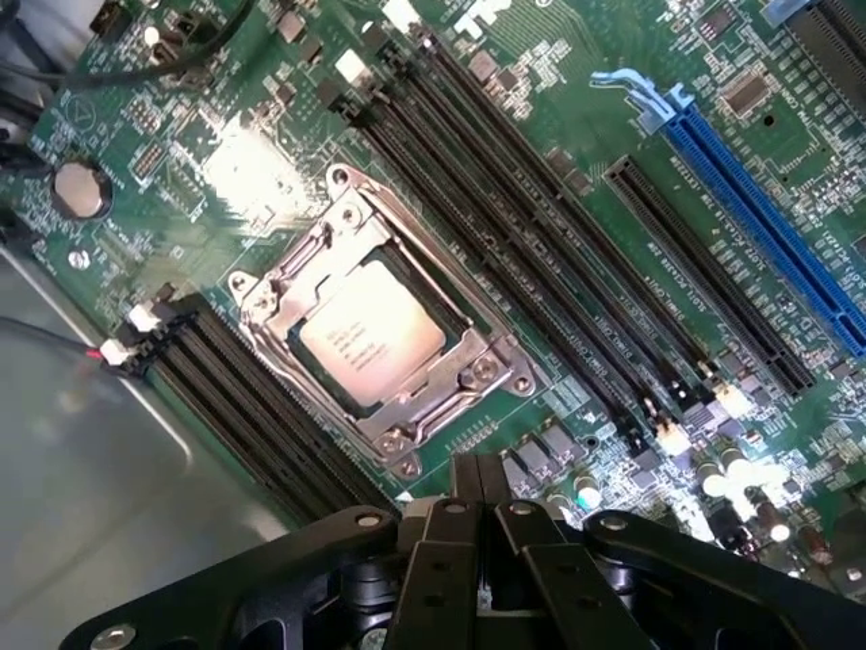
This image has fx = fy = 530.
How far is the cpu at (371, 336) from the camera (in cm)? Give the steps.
True span ≈ 3.8 cm
Endpoints: (333, 295), (409, 376)
Apparent span = √((409 − 333)² + (376 − 295)²) = 111 px
Depth = focal length × true span / apparent span = 530 × 3.8 / 111 = 18.1 cm
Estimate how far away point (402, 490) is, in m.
0.208
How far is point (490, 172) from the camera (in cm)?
16.6
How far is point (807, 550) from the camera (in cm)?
18.0
